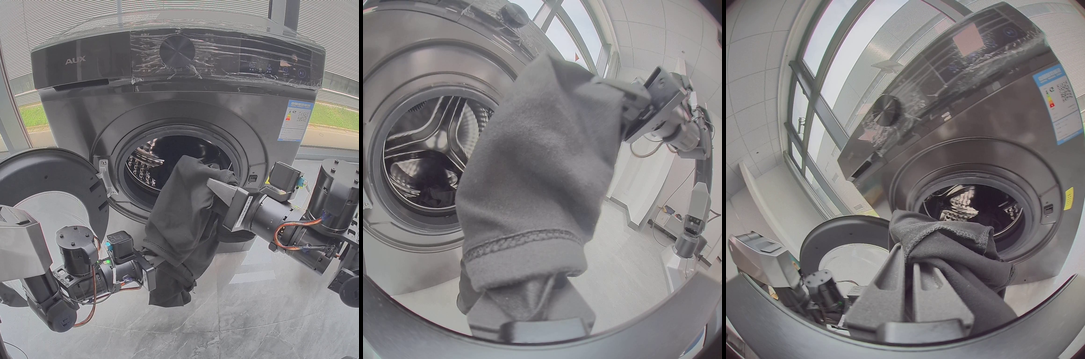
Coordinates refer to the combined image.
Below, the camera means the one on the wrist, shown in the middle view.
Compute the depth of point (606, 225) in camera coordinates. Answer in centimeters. The depth is 131.0 centimeters.
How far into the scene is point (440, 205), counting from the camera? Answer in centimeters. Roughly 27.7 centimeters from the viewpoint.
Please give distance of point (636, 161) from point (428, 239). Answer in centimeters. Approximately 268.9 centimeters.
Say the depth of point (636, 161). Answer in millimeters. Around 1931 millimeters.
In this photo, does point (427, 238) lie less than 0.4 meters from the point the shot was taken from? yep
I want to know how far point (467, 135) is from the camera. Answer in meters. 0.431 meters or so.
